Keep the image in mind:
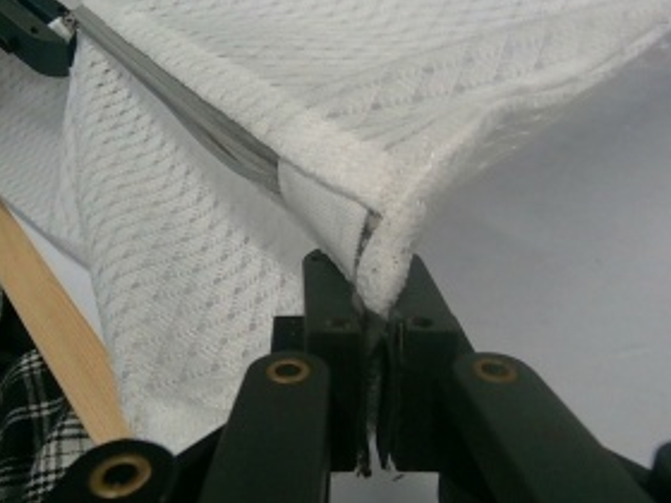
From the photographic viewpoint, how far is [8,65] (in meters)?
0.265

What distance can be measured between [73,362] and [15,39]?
136mm

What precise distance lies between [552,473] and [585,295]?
0.375ft

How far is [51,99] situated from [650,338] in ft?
0.910

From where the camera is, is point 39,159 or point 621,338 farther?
point 39,159

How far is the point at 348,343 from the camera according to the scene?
0.255 ft

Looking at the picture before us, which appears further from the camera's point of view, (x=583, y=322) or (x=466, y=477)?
(x=583, y=322)

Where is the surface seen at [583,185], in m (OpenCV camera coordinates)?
(0.078, -0.021, 0.168)

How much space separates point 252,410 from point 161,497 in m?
0.015

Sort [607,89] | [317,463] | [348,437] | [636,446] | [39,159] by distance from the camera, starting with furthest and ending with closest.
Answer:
[39,159]
[607,89]
[636,446]
[348,437]
[317,463]

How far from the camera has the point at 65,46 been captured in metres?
0.212

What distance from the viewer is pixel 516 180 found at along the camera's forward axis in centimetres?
17.6

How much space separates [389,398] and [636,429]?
9.1 cm

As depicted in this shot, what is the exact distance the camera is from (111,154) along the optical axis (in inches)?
7.62

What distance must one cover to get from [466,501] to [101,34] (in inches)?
8.60

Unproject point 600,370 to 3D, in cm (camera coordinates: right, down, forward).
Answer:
(7.2, 3.3, 14.5)

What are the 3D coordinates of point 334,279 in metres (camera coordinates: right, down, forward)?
(0.000, 0.005, 0.098)

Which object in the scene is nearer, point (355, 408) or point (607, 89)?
point (355, 408)

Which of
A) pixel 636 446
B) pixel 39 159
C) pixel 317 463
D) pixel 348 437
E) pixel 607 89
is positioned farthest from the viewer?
pixel 39 159

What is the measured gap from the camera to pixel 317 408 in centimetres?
6.4

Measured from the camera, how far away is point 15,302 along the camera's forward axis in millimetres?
243

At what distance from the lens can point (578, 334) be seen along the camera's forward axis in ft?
0.494

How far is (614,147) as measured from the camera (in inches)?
6.71
